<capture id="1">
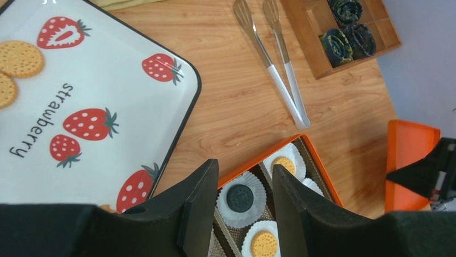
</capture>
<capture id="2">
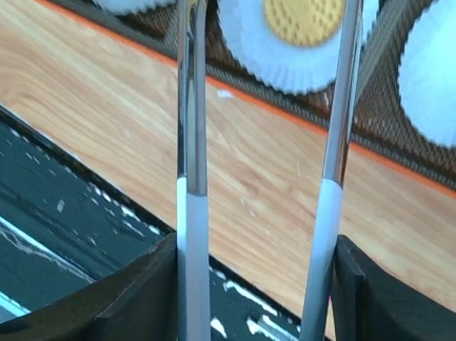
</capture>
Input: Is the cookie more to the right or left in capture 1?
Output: left
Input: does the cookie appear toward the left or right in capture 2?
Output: right
